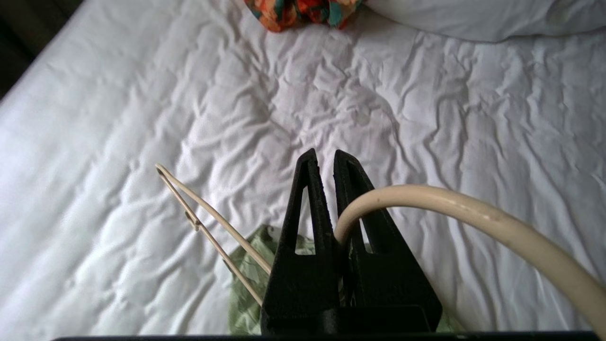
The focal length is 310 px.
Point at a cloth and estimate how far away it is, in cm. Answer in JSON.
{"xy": [280, 14], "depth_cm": 60.9}
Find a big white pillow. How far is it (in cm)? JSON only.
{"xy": [486, 20], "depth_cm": 60.8}
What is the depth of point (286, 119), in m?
0.569
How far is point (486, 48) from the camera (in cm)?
65.1
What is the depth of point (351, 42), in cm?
64.3
